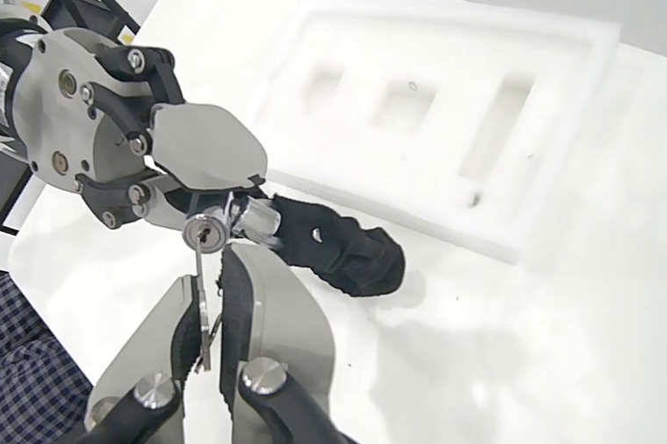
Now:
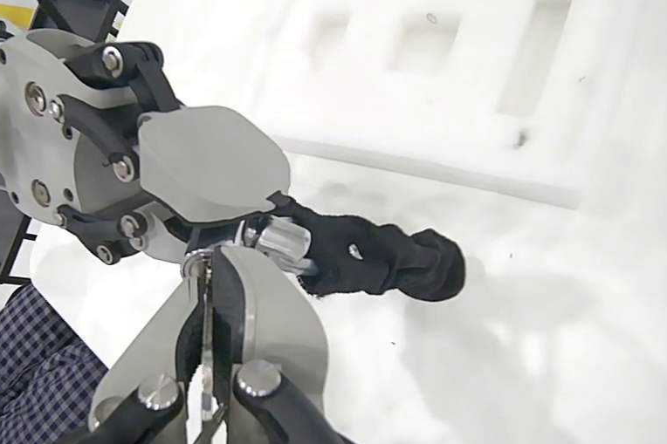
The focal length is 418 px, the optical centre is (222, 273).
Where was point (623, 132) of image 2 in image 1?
[561, 204]
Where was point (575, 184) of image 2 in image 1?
[516, 243]
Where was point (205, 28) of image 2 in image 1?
[212, 59]
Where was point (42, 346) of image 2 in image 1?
[8, 338]
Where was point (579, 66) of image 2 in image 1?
[529, 145]
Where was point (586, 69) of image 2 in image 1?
[535, 148]
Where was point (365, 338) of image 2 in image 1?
hidden
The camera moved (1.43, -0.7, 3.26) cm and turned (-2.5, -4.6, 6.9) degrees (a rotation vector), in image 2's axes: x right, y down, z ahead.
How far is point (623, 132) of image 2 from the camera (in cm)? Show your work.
Same point in image 1: (561, 204)
Lens distortion: too large to triangulate
Estimated depth ≈ 27.2 cm
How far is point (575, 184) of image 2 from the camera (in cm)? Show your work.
Same point in image 1: (516, 243)
Lens distortion: too large to triangulate
Estimated depth ≈ 26.0 cm
